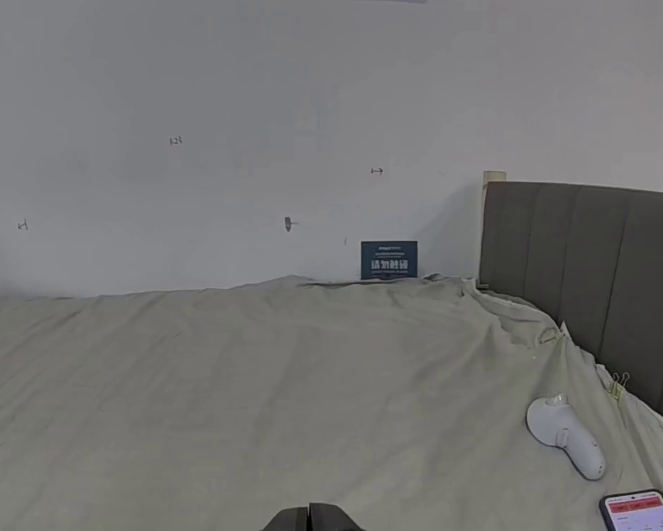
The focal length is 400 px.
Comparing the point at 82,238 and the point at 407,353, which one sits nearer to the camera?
the point at 407,353

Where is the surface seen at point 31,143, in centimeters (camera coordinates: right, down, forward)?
(-103.3, -47.9, 113.5)

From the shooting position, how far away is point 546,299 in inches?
28.89

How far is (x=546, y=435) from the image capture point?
1.315 ft

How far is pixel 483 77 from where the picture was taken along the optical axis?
114.8 cm

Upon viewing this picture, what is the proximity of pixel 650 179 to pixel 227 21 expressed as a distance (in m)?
1.549

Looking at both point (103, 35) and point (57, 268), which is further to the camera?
point (57, 268)

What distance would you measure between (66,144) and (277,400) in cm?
119.4

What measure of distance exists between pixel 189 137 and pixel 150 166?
15.5 cm

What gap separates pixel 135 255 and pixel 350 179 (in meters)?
0.723

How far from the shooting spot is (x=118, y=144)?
3.798ft

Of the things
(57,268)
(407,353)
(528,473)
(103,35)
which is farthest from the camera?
(57,268)

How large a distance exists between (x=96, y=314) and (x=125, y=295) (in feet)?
0.689

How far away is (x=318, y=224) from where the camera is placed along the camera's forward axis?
1.227m

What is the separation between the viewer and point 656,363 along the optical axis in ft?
1.338

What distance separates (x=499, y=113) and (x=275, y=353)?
3.362 ft

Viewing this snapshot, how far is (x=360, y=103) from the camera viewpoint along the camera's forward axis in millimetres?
1164

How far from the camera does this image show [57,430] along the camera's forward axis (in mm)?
430

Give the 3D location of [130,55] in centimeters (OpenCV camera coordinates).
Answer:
(-62.6, -70.4, 110.1)

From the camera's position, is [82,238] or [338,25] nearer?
[338,25]

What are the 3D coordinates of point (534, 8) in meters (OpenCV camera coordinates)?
(0.672, -0.891, 1.095)

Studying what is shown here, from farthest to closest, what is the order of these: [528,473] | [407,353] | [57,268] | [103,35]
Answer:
[57,268], [103,35], [407,353], [528,473]

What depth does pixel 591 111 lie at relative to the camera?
116.2cm
